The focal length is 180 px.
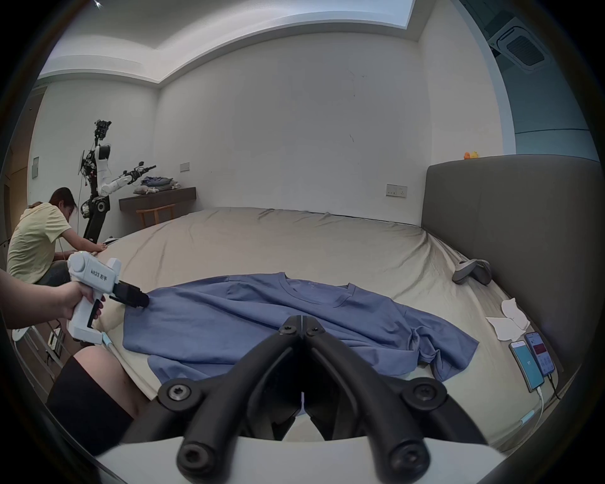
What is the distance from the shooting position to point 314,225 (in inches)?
42.80

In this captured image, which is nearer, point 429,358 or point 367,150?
point 429,358

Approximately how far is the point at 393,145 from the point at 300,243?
111.8 cm

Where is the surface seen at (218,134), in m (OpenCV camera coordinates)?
(-0.838, -1.076, 1.449)

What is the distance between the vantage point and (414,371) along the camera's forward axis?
0.677ft

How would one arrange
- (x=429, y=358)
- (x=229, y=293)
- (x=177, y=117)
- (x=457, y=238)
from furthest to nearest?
(x=177, y=117), (x=457, y=238), (x=229, y=293), (x=429, y=358)

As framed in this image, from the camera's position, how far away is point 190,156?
1.595 meters

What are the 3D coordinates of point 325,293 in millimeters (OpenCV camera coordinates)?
(54, 119, 402)

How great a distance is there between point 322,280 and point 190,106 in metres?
2.323

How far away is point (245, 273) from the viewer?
0.525 m

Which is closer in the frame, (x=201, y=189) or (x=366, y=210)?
(x=366, y=210)

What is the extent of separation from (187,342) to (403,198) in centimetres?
154.7

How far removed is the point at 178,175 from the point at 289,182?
1.427 m

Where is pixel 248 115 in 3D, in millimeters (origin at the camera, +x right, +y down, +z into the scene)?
(-498, -1168, 1333)

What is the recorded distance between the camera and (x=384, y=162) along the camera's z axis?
48.27 inches

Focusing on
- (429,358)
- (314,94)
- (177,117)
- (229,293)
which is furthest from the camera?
(177,117)

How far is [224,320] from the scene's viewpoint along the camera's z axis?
1.025 feet

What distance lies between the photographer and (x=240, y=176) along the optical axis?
1545 millimetres

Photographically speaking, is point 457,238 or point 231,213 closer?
point 457,238

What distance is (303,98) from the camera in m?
1.191

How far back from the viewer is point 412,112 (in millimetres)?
1013

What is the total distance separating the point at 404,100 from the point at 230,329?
1.779 metres

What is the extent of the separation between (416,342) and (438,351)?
0.165 feet
